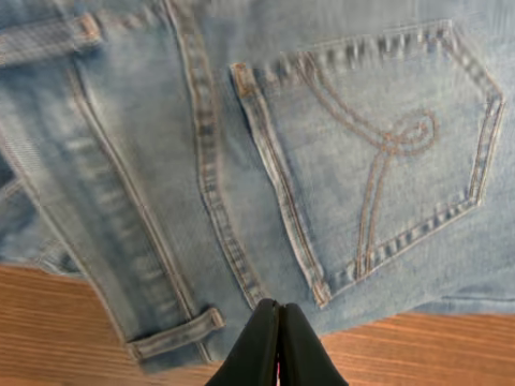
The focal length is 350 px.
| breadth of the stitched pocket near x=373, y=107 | 15.8cm. |
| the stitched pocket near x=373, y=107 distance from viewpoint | 21.6cm. |
